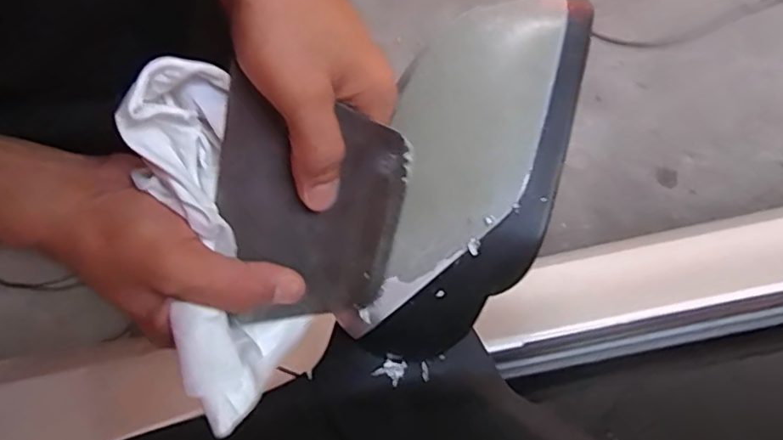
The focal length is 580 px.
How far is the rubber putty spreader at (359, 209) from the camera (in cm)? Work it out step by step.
Edge pixels: (241, 73), (241, 322)
True size ≈ 12.9 cm
Apparent size = 322 − 73 = 249 px
Distance from the camera = focal length × true size / apparent size = 580 × 12.9 / 249 = 30.0 cm
